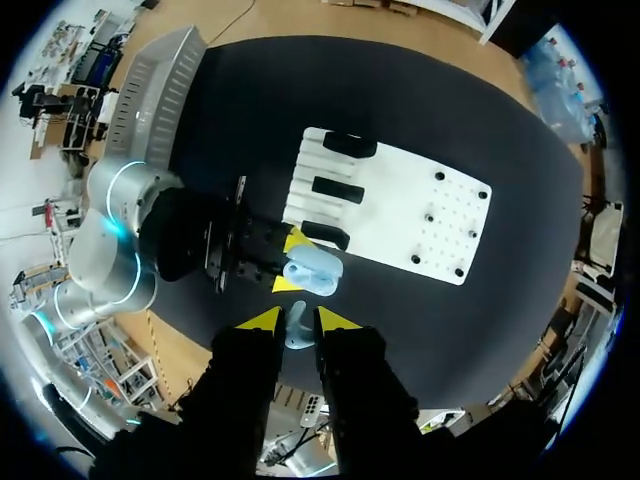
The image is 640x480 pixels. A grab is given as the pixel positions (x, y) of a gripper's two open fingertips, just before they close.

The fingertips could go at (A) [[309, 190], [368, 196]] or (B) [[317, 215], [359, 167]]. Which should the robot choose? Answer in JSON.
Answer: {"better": "A", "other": "blocked"}

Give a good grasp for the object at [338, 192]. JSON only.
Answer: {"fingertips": [[309, 178], [367, 205]]}

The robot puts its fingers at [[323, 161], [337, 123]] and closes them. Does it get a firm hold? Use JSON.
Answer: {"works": true}

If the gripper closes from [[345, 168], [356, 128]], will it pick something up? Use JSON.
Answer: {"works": true}

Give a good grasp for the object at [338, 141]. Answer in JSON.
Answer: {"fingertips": [[344, 164], [355, 131]]}

